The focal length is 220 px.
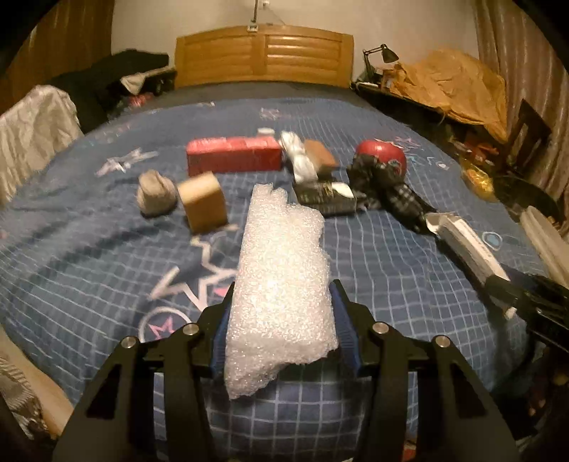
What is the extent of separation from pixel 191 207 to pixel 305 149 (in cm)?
17.3

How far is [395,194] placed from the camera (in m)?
0.228

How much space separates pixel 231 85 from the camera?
1.242 m

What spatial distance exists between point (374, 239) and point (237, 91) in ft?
4.060

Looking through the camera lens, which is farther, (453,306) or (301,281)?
(453,306)

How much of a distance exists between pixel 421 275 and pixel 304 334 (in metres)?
0.146

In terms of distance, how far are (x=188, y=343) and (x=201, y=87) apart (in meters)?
1.712

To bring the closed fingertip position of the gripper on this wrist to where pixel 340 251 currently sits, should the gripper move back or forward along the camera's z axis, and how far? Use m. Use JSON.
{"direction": "forward", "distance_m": 0.061}

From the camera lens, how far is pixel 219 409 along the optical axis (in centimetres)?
9.4

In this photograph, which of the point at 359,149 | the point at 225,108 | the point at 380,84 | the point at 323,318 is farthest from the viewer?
the point at 380,84

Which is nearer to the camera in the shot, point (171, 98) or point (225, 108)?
point (225, 108)

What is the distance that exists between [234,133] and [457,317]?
19.81 inches

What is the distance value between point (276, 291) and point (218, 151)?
23.6 cm

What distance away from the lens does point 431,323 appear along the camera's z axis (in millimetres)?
137

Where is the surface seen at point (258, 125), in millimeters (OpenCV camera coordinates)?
(-71, -267, 488)

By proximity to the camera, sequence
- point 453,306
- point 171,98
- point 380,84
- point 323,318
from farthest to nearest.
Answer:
1. point 380,84
2. point 171,98
3. point 453,306
4. point 323,318

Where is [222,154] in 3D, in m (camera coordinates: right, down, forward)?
(-0.086, -0.107, 0.270)

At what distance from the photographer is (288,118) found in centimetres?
55.5

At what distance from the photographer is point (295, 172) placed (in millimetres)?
267

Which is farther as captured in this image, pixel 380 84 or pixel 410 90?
pixel 380 84

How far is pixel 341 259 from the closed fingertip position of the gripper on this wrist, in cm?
7.3

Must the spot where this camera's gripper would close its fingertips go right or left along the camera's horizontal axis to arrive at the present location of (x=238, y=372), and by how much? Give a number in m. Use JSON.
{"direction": "left", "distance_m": 0.020}

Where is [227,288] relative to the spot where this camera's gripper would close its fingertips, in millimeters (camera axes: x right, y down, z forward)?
(-43, 4, 23)

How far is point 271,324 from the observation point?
0.085m

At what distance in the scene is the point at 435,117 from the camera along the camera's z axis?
1015 millimetres

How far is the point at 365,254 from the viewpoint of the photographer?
0.625 feet

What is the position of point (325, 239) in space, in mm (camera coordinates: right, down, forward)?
(36, 4, 202)
